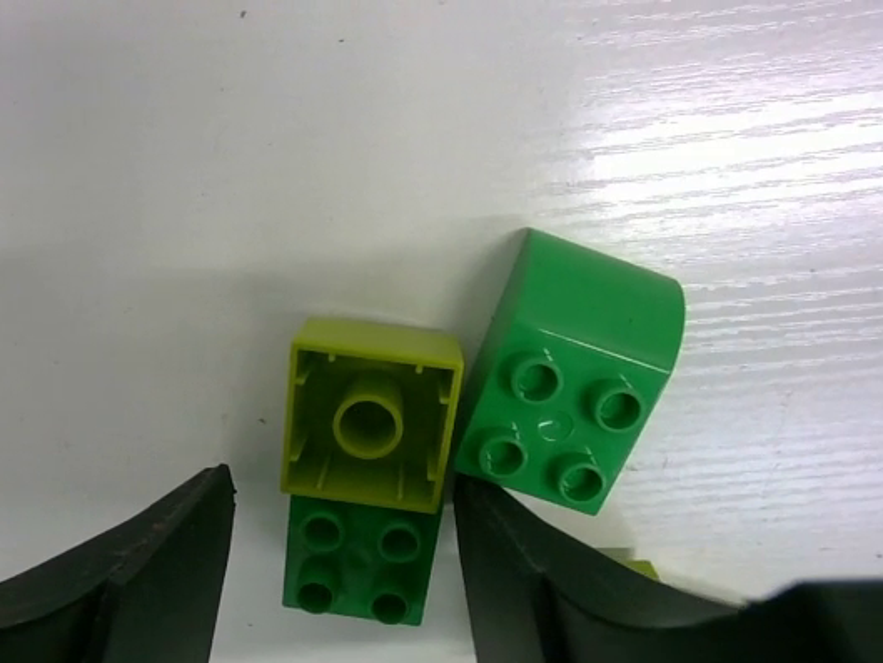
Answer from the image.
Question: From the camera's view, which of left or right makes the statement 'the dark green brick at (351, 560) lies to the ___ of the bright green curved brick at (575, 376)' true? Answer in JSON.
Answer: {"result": "left"}

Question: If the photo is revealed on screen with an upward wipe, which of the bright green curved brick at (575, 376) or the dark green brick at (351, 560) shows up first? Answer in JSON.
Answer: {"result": "the dark green brick"}

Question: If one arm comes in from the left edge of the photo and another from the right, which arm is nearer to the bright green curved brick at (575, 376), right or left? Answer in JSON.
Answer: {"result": "right"}

